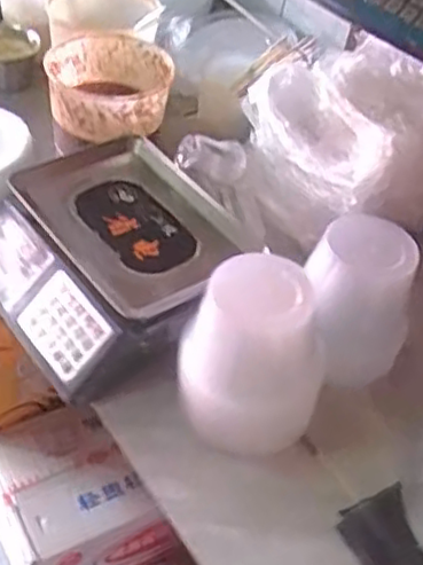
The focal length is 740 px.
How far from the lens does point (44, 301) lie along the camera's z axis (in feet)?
3.13

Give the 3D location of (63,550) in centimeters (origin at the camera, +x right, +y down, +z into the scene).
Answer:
(-25.8, 46.7, 127.6)

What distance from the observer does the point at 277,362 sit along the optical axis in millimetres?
779

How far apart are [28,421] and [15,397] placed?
0.08 metres

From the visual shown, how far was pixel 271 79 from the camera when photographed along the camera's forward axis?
114.3 cm

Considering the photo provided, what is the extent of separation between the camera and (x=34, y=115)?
142.4 cm

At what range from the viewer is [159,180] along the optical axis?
112.1 cm

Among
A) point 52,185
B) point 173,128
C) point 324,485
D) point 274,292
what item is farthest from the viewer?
point 173,128

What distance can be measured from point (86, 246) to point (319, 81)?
432 millimetres

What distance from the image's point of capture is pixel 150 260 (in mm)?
975

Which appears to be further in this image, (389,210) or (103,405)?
(389,210)

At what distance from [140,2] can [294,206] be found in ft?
1.79

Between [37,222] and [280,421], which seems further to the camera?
[37,222]

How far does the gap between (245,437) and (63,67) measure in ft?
2.31

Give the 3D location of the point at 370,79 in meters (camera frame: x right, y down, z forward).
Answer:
(0.230, -0.296, 1.120)

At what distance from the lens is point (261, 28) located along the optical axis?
4.978 ft

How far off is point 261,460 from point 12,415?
2.218 ft

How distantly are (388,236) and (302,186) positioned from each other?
0.823 ft

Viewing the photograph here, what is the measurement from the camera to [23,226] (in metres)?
0.97

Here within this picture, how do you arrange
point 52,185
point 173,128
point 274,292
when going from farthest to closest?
point 173,128 → point 52,185 → point 274,292

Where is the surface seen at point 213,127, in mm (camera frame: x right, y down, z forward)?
(2, -290, 1403)

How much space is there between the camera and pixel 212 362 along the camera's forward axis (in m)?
0.80

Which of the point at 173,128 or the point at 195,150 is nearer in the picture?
the point at 195,150
